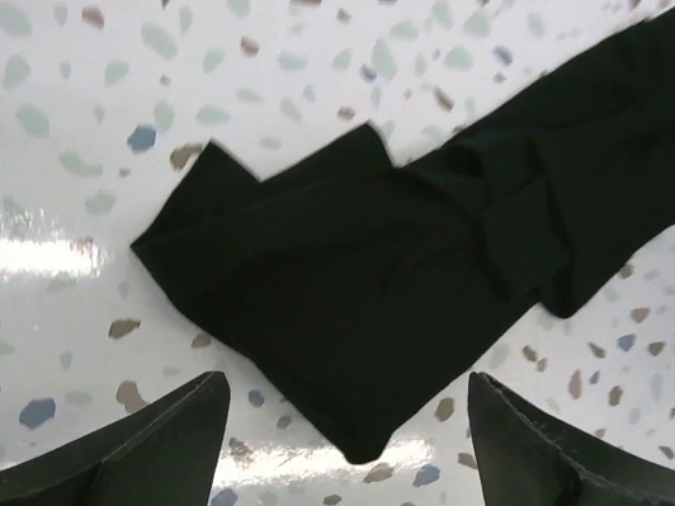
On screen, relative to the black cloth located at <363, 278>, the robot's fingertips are lower.
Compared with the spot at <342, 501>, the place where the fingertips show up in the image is higher.
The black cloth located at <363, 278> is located 5 inches from the end effector's fingertips.
